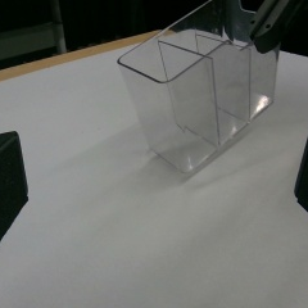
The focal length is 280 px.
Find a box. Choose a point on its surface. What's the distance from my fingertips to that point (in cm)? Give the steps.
Where the fingertips would meet: pixel (164, 158), depth ≈ 11.2 cm
Box: pixel (201, 96), depth ≈ 23.0 cm
Ahead = object depth − fingertip depth = 23.0 − 11.2 = 11.8 cm
Right of the fingertips ≈ 4.1 cm
Down from the fingertips ≈ -4.9 cm
Distance = √(ahead² + right² + down²) = √(11.8² + 4.1² + (-4.9)²) = 13.4 cm
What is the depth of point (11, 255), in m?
0.205
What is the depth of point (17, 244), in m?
0.213
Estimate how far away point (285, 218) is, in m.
0.234
